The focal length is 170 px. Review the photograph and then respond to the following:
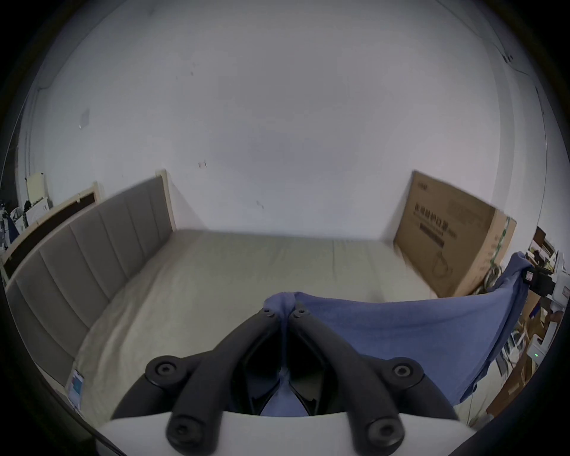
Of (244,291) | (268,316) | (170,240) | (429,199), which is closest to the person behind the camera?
(268,316)

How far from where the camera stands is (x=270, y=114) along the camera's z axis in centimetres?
70.7

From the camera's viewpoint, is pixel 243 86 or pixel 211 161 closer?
pixel 243 86

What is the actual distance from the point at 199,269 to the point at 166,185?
588 millimetres

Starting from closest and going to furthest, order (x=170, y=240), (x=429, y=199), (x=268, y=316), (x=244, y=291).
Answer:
(x=268, y=316) < (x=244, y=291) < (x=429, y=199) < (x=170, y=240)

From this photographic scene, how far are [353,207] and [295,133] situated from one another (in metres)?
0.525

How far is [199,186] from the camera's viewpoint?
88.1 cm

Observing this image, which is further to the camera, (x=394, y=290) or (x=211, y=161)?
(x=211, y=161)

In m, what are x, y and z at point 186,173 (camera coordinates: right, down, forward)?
(-0.578, -0.321, 0.842)

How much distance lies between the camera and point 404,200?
35.51 inches

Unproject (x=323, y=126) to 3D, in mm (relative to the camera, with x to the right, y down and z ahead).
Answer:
(190, -515, 731)

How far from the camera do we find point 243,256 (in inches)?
30.84

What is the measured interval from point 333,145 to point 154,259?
1.087 metres

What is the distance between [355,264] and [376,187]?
1.518 ft

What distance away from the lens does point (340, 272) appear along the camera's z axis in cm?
72.2

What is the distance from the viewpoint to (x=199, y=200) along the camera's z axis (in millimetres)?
918

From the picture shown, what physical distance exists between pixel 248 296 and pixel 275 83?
0.972m

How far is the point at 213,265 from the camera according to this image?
704 mm

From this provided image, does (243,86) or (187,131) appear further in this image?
(187,131)

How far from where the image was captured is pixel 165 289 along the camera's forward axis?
529mm

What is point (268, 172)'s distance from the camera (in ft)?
2.793

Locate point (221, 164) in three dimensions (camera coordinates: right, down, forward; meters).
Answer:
(-0.347, -0.348, 0.826)

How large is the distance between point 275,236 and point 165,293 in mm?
655
